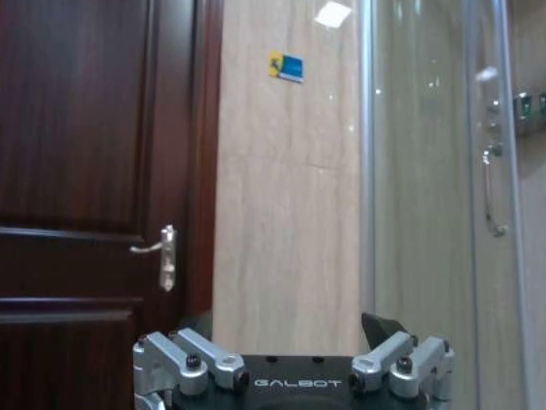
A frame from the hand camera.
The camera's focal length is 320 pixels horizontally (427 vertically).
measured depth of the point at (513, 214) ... 0.699 meters.
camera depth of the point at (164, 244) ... 0.965 meters.
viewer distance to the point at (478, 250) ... 0.729 meters.
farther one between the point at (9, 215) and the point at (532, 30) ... The point at (532, 30).
